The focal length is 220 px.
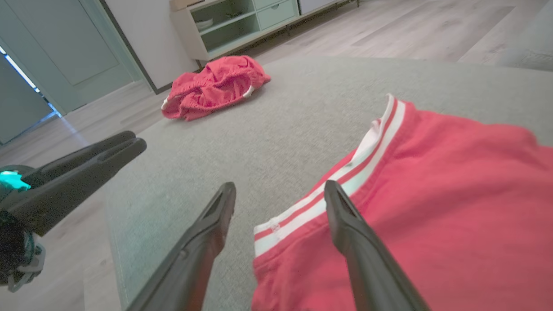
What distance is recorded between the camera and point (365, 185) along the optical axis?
0.133 m

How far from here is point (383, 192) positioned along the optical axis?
0.126 meters

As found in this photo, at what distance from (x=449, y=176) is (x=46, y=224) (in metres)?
0.225

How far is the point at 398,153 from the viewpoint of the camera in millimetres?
145

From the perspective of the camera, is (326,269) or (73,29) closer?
(326,269)

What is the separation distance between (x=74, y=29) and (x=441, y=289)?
3.324 meters

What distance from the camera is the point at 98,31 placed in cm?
237.0

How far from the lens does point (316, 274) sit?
0.360 feet

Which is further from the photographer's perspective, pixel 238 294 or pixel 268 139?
pixel 268 139

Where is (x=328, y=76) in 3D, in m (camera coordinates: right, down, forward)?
(0.079, -0.120, 0.344)

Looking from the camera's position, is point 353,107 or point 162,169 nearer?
point 353,107

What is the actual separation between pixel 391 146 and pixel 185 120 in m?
0.334

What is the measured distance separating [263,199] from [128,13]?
6.869 feet

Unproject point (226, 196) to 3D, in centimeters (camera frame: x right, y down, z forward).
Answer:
(-2.2, 1.8, 9.6)

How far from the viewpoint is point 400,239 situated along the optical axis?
104mm

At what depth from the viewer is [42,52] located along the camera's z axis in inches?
84.78

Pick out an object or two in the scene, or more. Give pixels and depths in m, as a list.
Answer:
- garment (439, 193): 0.107 m

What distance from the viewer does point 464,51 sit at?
1.118m
